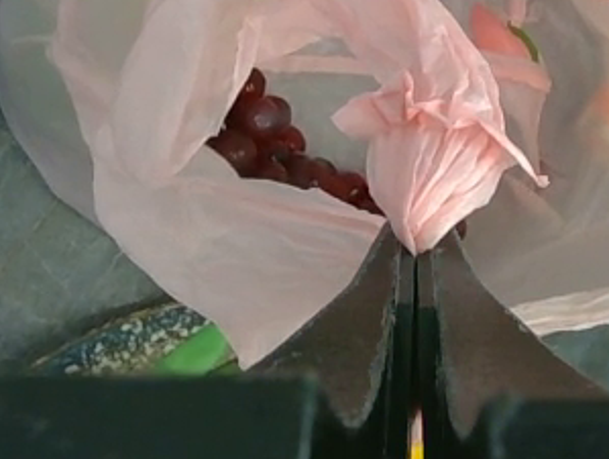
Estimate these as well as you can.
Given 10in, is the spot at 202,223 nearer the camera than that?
yes

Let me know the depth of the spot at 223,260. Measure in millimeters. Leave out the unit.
206

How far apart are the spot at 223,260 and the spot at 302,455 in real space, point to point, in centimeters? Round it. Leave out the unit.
17

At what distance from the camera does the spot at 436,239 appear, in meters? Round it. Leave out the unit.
0.14

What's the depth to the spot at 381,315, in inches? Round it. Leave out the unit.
4

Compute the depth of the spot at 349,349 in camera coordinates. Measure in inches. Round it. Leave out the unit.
4

